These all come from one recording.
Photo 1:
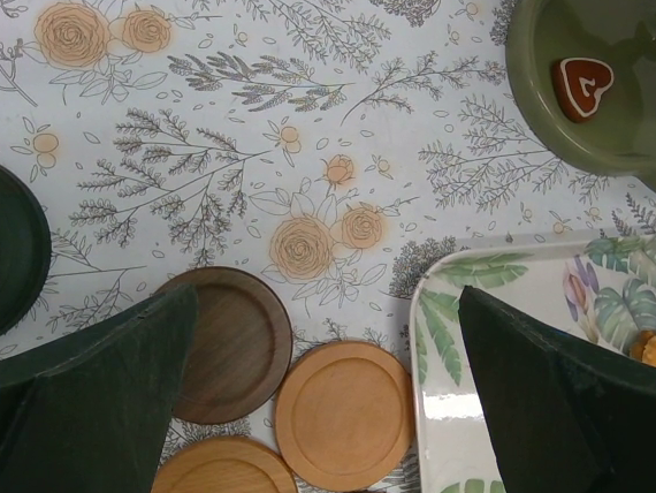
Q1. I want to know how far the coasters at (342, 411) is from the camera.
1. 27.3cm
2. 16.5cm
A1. 1

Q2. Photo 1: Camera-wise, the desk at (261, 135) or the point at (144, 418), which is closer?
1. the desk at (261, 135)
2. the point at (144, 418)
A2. 2

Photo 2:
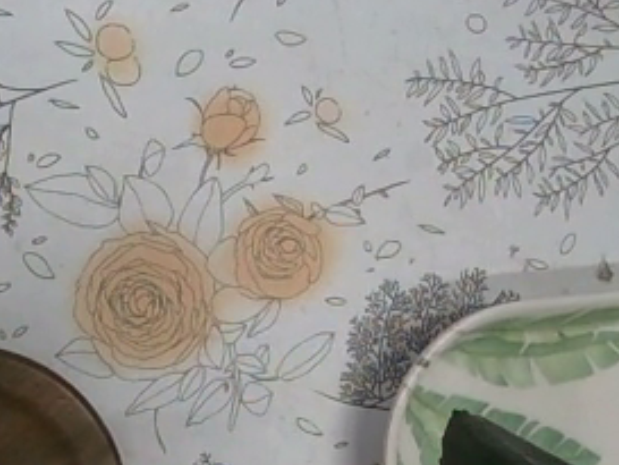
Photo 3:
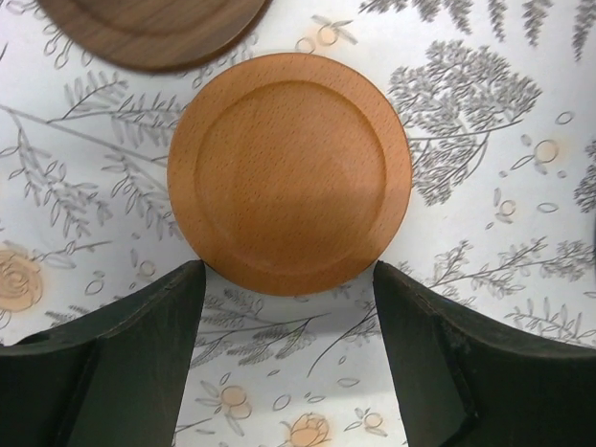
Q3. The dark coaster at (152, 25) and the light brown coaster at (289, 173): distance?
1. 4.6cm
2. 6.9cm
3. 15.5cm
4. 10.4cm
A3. 2

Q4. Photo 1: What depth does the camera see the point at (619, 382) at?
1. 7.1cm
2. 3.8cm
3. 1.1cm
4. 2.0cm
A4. 1

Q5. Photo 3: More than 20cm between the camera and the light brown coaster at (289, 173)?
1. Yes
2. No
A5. 2

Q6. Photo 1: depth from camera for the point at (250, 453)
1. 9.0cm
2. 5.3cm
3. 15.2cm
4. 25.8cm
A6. 4

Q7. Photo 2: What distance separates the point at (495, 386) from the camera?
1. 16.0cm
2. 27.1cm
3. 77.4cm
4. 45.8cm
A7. 2

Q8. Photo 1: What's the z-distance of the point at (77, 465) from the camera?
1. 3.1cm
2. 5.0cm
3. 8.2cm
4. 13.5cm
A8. 3

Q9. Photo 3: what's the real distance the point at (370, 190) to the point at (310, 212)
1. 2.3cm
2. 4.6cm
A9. 1

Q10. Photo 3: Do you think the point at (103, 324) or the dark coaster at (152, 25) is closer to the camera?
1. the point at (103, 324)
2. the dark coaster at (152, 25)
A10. 1

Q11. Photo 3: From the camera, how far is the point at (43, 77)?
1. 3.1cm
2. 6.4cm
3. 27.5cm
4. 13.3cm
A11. 4

